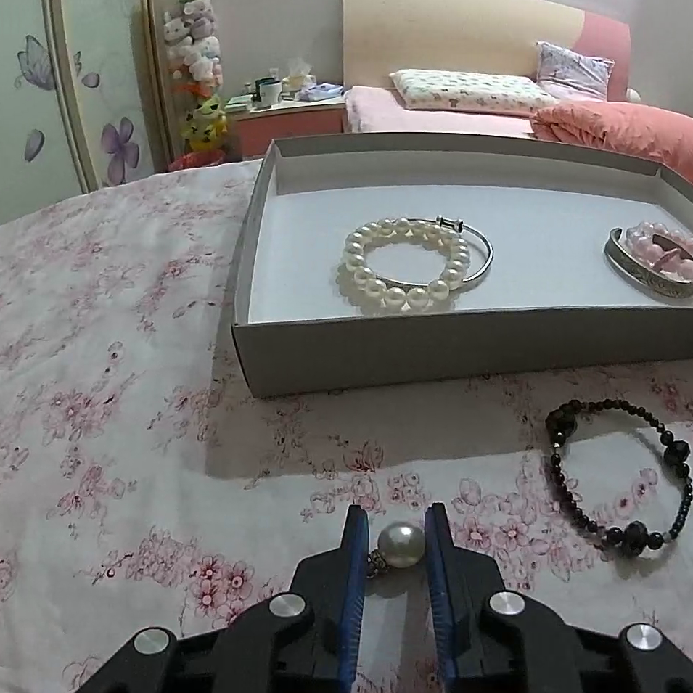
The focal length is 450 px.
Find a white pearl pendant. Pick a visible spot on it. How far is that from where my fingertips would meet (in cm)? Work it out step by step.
Where the fingertips would meet: at (395, 523), depth ≈ 13.1 cm
White pearl pendant: at (402, 546), depth ≈ 11.9 cm
Forward = object depth - fingertip depth = 11.9 - 13.1 = -1.2 cm
Right of the fingertips ≈ 0.2 cm
Down from the fingertips ≈ 0.3 cm
Distance = √(forward² + right² + down²) = √((-1.2)² + 0.2² + 0.3²) = 1.3 cm
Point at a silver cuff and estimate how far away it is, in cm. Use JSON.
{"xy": [650, 276], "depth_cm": 21.3}
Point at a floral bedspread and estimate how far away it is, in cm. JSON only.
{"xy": [35, 444], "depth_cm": 14.0}
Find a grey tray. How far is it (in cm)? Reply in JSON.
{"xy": [514, 353], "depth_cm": 16.0}
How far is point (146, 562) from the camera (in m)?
0.12
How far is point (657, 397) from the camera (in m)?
0.17
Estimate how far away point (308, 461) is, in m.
0.14
